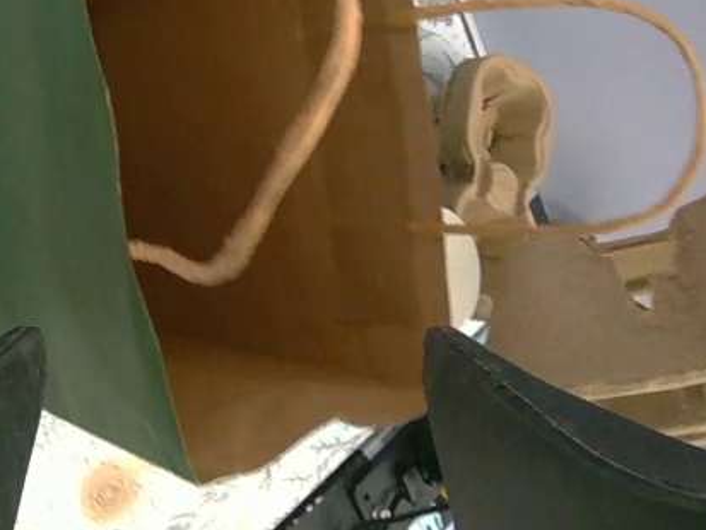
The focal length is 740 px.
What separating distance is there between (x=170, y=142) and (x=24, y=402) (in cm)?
25.6

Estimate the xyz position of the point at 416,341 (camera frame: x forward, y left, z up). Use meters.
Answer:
(0.289, -0.023, -0.029)

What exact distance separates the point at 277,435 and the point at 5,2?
167 mm

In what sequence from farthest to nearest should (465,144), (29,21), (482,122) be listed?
(482,122) → (465,144) → (29,21)

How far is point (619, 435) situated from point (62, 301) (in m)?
0.199

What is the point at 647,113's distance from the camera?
730mm

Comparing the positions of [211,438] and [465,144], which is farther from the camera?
[465,144]

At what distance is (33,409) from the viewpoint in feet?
0.447

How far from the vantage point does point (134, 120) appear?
0.385 meters

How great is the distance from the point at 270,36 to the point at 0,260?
150 mm

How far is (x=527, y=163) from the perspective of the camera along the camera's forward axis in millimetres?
653

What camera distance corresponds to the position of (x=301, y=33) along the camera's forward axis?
290mm

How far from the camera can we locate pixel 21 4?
214 mm

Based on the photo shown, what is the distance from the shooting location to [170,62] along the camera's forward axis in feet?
1.156

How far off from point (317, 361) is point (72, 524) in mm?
238

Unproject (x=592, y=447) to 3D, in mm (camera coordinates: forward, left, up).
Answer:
(89, -27, -21)

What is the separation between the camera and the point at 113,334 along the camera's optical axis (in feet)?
0.698

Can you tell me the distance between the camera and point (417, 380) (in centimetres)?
28.7

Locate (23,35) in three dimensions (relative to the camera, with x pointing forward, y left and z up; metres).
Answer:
(0.218, 0.104, 0.073)

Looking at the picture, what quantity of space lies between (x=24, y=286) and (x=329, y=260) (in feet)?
0.408

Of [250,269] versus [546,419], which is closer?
[546,419]

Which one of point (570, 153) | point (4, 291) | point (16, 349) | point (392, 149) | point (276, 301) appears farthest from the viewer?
point (570, 153)

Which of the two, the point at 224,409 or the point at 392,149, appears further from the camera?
the point at 392,149
